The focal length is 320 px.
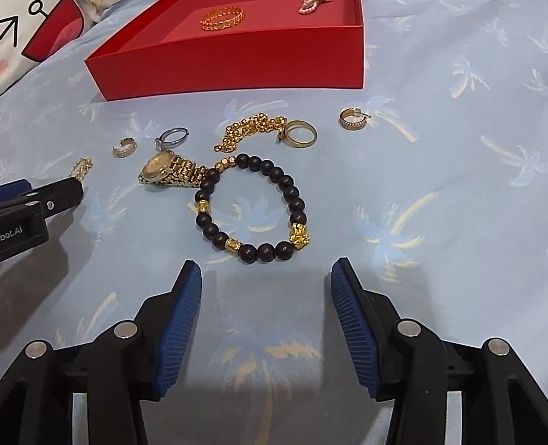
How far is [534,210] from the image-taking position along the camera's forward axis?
0.421 feet

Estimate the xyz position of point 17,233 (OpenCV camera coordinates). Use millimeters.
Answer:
(-112, 8, 105)

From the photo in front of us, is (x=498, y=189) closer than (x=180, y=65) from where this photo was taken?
Yes

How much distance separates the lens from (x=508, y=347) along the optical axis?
6.8cm

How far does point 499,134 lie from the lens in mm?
162

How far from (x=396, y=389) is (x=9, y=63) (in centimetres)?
69.4

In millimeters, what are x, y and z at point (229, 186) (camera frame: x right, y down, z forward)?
(-24, -20, 172)

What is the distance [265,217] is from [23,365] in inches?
4.84

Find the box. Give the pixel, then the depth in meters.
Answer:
[233,71], 0.214 meters

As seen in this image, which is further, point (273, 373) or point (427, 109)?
point (427, 109)

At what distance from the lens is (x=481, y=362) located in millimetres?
67

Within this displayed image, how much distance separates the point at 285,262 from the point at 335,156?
0.070 m

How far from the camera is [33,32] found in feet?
1.299

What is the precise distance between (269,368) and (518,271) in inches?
4.66

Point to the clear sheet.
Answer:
(494, 163)

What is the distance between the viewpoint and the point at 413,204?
146 millimetres

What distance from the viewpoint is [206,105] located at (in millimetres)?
224

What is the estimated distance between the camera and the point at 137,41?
28.3 centimetres

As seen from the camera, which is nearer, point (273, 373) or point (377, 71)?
point (273, 373)
